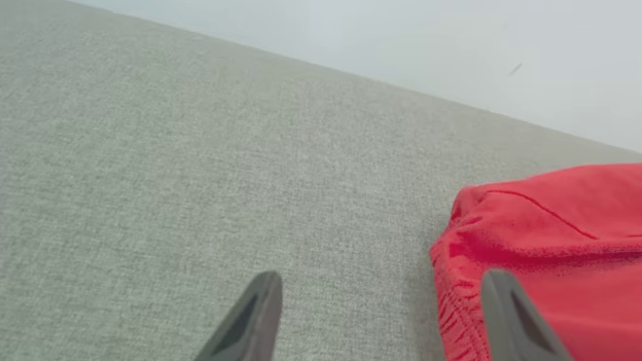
Operator: Seen from the camera, which is farther off, the spot at pixel (401, 320) or the spot at pixel (12, 16)? Reply in plain English.
Robot: The spot at pixel (12, 16) lies farther out.
Operator: Is the camera more than 0.44 metres away from the spot at pixel (55, 144)? (Y/N)
Robot: N
Operator: Which has the lower depth value, the spot at pixel (606, 53) or the spot at pixel (402, 284)? Reply in plain English.
Robot: Should be the spot at pixel (402, 284).
Operator: What is the distance between the camera and the spot at pixel (604, 324)? Reply in plain English.
Robot: Maybe 0.143 metres.
